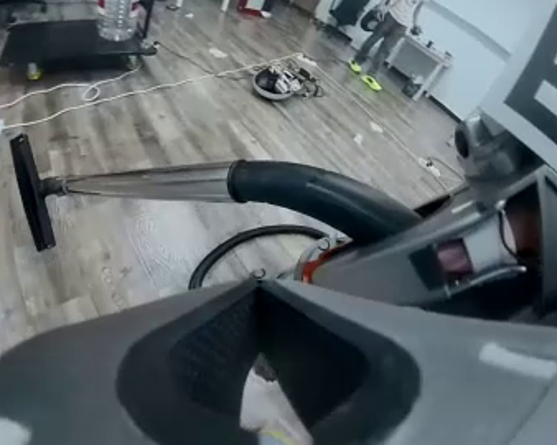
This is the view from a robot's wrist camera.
Would the dark cart at pixel (71,43) be more than 60 centimeters from the camera in this shot?
yes

Would point (419,53) be more than 500 centimeters from the camera in this shot?
no

Would point (315,30) be more than 200 centimeters from the camera in this shot?
yes

Would point (280,99) be more than 70 centimeters from the camera in this shot?
yes

